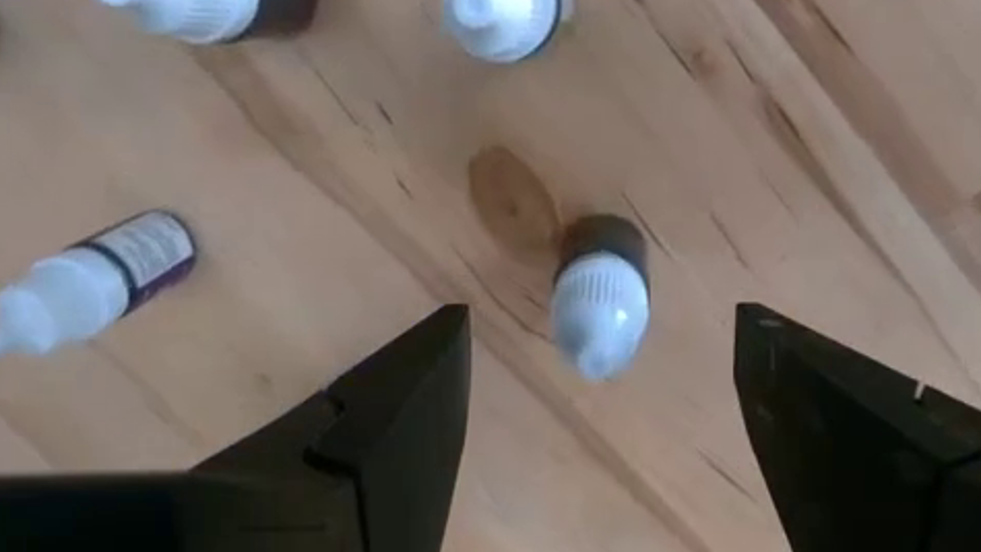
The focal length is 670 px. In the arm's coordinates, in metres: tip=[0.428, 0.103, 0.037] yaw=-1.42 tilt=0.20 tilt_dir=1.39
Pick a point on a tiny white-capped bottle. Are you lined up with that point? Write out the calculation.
Tiny white-capped bottle: at (509, 3)
Going straight down, the gripper lands at: (610, 326)
Error right in the image ≈ -0.016 m
Error up in the image ≈ 0.051 m
Image right, in the arm's axes = (cos(yaw), sin(yaw)) = (cos(-1.42), sin(-1.42)) = (0.150, -0.989)
Image up, in the arm's axes = (-sin(yaw), cos(yaw)) = (0.989, 0.150)
Move = error right · image right + error up · image up = -0.016 · (0.150, -0.989) + 0.051 · (0.989, 0.150) = (0.048, 0.023) m
New position = tip + move = (0.428, 0.103) + (0.048, 0.023) = (0.476, 0.126) m
Length of the move = √(0.048² + 0.023²) = 0.053 m
Lined up (within 0.02 m)? 0.053 ≥ 0.02, so no
